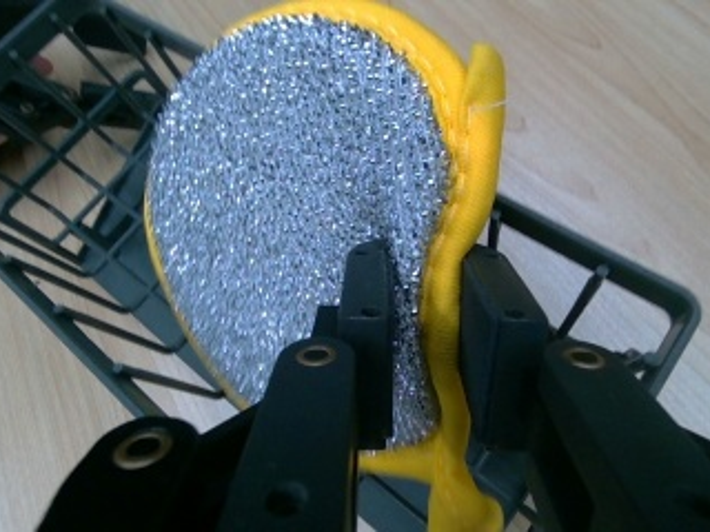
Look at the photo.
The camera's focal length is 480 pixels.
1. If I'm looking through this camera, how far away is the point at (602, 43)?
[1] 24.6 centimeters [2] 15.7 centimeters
[1]
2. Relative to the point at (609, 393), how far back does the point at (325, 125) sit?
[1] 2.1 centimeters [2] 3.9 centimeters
[2]
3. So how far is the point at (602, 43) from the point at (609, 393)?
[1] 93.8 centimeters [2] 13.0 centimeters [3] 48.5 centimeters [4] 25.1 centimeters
[4]
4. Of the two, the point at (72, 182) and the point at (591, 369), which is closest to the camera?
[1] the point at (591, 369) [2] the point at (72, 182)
[1]
